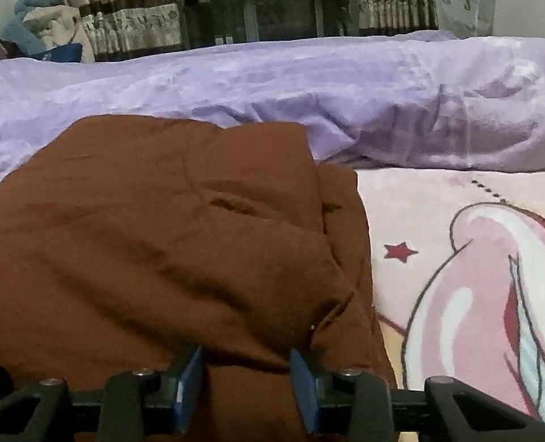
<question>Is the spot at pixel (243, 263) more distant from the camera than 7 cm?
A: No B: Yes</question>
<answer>B</answer>
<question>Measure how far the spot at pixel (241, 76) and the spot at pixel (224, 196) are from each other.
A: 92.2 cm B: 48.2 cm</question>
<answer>B</answer>
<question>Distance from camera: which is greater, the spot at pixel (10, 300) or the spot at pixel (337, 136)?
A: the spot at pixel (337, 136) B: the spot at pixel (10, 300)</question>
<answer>A</answer>
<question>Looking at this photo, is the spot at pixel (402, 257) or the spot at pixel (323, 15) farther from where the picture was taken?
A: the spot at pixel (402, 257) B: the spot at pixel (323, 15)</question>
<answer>B</answer>
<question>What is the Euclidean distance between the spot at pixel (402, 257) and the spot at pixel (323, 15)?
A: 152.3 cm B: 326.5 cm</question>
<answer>B</answer>
